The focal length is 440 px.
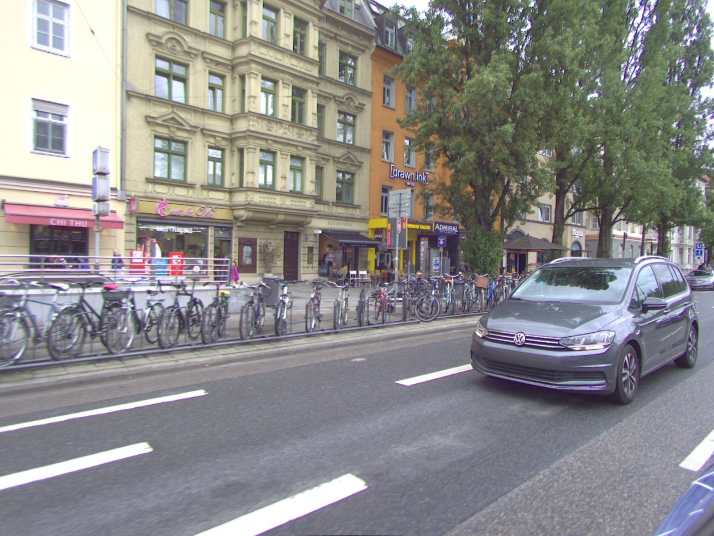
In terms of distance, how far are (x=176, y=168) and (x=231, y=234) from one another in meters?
3.76

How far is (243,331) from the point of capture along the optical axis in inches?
321

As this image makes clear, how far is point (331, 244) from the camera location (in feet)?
95.4

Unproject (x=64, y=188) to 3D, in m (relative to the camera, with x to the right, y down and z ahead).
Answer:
(-11.00, -2.86, 16.50)

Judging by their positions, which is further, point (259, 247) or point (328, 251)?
point (328, 251)

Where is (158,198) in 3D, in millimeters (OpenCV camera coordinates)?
(-8458, -2844, 18715)

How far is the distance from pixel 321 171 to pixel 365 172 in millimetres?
3109

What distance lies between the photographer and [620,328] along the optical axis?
4.75 metres

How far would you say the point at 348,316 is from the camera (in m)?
10.9

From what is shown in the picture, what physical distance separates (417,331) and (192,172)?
46.7 feet

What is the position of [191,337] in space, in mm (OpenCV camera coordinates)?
(-2928, 1173, 7826)

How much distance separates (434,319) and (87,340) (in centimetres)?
781

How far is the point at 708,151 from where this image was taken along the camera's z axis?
34.9 metres

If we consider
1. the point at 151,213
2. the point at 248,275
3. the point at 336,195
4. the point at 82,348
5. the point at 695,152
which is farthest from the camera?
the point at 695,152

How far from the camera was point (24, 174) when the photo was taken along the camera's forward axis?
15831 millimetres

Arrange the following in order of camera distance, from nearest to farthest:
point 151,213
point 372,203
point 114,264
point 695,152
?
point 114,264
point 151,213
point 372,203
point 695,152

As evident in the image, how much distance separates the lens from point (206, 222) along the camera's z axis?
2014cm

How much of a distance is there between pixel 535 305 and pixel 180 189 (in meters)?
17.5

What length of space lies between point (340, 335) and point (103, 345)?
4.22m

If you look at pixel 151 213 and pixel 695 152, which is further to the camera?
pixel 695 152

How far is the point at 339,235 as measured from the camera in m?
24.0

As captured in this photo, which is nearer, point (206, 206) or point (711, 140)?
point (206, 206)

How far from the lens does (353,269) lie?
23.7 m
